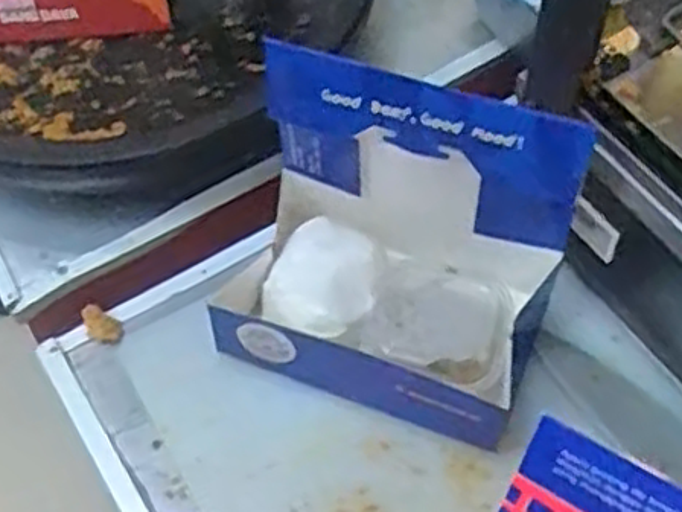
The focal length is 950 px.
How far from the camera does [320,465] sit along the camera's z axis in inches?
21.00

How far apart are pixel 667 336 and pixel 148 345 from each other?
0.31 meters

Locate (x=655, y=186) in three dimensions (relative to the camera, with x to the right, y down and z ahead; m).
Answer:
(0.165, -0.036, 0.504)

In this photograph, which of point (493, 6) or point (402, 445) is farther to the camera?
point (493, 6)

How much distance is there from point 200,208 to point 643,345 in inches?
11.59

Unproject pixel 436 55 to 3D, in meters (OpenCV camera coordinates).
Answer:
(0.074, -0.156, 0.745)

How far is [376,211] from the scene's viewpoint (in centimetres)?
57.1

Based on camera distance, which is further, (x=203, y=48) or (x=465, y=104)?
(x=203, y=48)

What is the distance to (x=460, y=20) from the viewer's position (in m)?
0.73

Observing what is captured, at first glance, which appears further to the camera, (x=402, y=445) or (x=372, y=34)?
(x=372, y=34)

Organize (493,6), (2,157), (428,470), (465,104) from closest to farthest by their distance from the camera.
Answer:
(465,104), (428,470), (2,157), (493,6)

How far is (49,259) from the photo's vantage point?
24.61 inches

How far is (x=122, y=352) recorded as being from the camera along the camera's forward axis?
0.59m

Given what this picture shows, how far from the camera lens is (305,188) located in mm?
573

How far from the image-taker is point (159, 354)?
0.58 m

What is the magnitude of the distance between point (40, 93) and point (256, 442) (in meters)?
0.28

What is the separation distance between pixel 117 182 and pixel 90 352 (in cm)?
11.2

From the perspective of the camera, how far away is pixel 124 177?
0.62m

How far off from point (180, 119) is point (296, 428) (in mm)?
216

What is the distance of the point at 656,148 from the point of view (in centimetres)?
49.9

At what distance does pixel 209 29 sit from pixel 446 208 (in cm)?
21.5

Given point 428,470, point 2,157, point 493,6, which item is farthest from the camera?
point 493,6

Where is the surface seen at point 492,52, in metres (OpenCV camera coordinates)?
(0.112, -0.150, 0.707)
